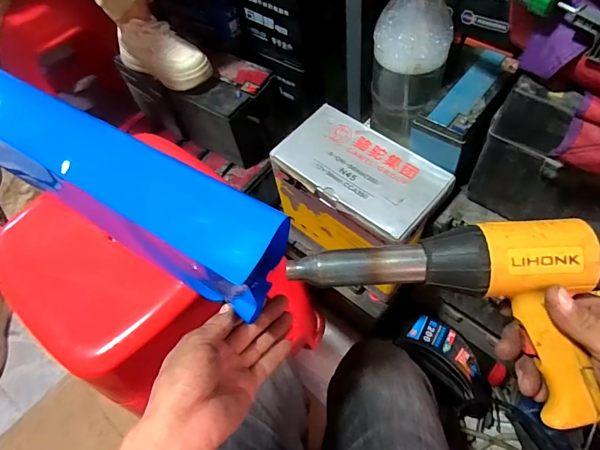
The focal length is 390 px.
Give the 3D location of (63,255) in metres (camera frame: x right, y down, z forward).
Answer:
(-0.303, 0.039, 0.517)

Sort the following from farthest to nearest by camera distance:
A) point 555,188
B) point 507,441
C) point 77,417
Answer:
point 77,417, point 507,441, point 555,188

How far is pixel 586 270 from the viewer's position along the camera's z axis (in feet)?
0.946

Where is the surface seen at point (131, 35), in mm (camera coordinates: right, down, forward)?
(-338, -381, 799)

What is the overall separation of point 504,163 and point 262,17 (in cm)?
58.7

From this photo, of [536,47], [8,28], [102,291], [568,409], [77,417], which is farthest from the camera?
[77,417]

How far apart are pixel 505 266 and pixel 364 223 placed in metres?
0.265

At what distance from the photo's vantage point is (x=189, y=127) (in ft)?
3.119

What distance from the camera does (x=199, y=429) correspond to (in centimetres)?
32.8

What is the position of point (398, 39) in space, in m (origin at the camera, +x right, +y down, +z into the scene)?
(0.130, -0.245, 0.514)

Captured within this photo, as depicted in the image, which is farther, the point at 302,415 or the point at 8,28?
the point at 8,28

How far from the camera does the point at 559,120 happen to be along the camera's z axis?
1.302ft

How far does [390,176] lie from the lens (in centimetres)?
56.8

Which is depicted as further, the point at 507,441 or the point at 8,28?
the point at 8,28

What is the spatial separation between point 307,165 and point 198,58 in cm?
39.5

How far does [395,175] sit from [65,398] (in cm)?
85.4

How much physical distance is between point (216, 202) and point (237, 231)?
0.128 ft

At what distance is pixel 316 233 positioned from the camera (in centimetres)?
71.0

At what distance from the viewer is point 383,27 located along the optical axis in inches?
20.42

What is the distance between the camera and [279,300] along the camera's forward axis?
1.450 feet

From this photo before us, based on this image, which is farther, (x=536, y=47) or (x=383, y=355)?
(x=383, y=355)

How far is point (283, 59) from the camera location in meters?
0.863

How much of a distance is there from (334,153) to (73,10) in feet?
3.808
